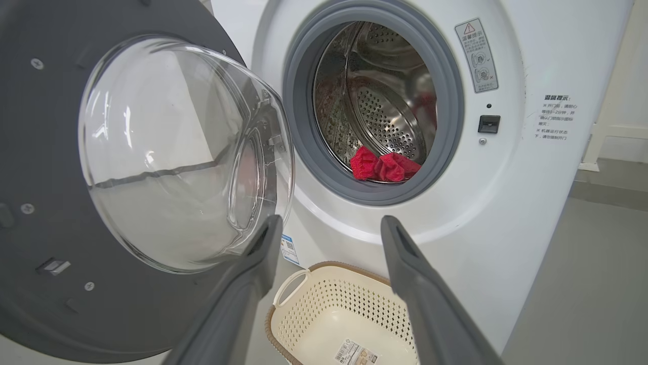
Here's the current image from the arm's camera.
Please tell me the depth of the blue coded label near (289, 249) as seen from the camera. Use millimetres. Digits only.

753

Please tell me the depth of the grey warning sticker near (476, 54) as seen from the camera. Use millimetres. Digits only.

283

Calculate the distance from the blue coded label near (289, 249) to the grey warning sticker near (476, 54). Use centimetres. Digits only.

63.1

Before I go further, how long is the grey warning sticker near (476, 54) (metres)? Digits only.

0.083

